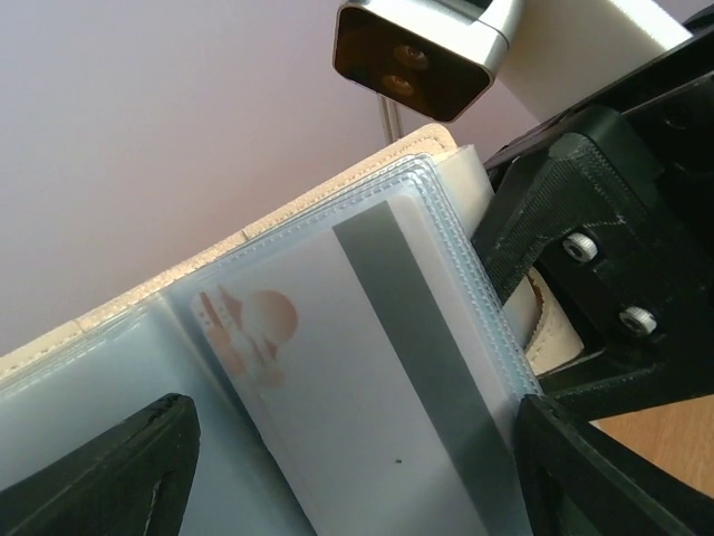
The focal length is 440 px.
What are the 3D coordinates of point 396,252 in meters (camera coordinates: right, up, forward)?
(0.009, 0.002, 0.088)

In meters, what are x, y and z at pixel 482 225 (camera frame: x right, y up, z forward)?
(0.030, 0.009, 0.101)

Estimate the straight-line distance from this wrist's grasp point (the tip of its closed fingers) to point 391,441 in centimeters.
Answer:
0.9

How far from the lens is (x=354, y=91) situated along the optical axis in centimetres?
82.2

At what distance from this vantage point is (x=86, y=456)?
0.07 meters

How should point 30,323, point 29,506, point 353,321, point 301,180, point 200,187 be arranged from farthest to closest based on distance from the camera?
point 301,180, point 200,187, point 30,323, point 353,321, point 29,506

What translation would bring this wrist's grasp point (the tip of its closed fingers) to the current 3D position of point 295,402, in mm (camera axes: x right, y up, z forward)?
(-13, 4, 0)

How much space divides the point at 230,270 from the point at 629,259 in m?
0.08

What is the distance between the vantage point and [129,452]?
0.225ft

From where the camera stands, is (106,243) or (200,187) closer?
(106,243)

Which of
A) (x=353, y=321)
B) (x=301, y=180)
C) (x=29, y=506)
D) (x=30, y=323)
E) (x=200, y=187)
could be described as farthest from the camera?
(x=301, y=180)

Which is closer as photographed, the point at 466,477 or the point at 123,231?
the point at 466,477

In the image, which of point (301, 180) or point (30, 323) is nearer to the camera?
point (30, 323)

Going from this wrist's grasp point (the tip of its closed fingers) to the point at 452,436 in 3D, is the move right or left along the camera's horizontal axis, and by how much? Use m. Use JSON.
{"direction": "right", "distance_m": 0.021}

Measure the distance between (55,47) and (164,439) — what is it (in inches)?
21.21

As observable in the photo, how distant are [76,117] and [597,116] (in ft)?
1.83

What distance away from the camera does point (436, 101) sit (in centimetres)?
12.2

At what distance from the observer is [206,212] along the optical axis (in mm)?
654

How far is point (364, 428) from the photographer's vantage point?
9.5 cm

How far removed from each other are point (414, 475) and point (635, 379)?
5.3cm

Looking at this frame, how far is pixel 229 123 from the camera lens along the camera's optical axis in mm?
640

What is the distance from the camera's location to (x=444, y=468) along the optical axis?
9.5 centimetres

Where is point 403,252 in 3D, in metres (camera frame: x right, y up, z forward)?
(0.010, 0.002, 0.088)

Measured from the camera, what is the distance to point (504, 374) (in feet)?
0.30

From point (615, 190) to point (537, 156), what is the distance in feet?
0.06

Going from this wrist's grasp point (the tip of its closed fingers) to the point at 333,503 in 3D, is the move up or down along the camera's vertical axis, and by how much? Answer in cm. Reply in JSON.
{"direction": "down", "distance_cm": 2.0}
